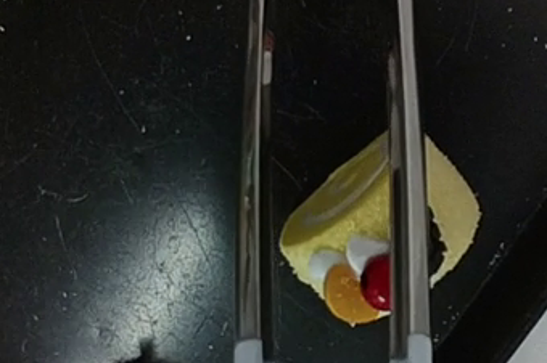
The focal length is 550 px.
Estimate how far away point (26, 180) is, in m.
0.175
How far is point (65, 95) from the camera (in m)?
0.169
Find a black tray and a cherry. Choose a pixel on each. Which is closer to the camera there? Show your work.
Black tray: at (37, 241), depth ≈ 18.2 cm
Cherry: at (374, 278), depth ≈ 14.4 cm
Compare the depths: 14.4 < 18.2
Closer: cherry
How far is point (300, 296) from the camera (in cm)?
20.1
